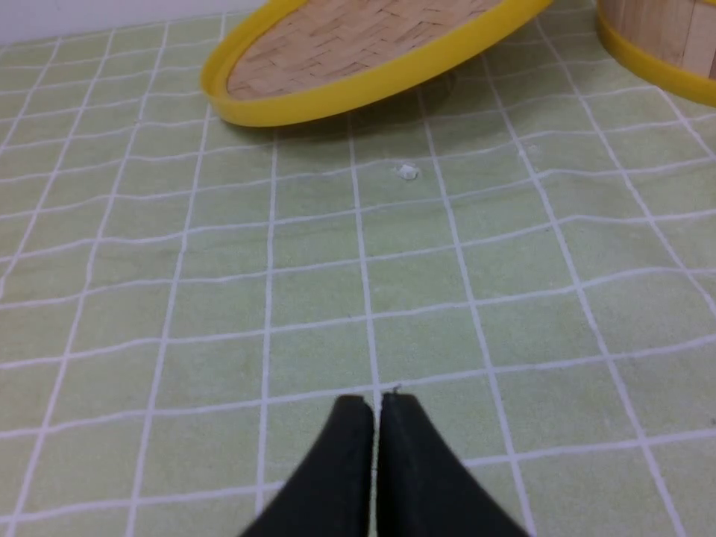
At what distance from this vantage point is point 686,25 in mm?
380

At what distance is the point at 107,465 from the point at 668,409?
8.69 inches

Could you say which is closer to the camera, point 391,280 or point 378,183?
point 391,280

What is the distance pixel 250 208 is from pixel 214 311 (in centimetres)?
7.9

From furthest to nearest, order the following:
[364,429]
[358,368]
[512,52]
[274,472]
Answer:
[512,52] > [358,368] > [274,472] > [364,429]

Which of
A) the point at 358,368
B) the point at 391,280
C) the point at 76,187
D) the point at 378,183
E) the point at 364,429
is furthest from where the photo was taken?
the point at 76,187

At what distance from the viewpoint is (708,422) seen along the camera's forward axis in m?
0.251

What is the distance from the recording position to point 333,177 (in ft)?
1.288

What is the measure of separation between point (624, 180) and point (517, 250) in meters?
0.078

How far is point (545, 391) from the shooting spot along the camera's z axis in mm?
269

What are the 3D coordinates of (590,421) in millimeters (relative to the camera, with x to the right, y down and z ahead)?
(89, 59, 257)

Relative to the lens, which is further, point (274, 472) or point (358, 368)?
point (358, 368)

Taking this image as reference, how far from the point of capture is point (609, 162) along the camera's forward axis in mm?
369

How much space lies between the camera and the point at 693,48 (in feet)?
1.264

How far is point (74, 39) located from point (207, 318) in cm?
40.3

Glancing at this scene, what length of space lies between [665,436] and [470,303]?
97 mm

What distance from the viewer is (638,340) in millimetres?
280

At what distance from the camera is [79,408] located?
29.4 centimetres

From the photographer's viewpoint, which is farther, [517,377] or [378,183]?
[378,183]

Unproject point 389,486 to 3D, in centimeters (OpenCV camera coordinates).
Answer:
(0.4, 3.0, 9.3)

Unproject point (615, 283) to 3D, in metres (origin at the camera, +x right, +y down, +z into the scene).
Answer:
(0.116, 0.007, 0.304)

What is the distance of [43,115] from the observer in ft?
1.653

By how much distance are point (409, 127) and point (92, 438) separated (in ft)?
0.834
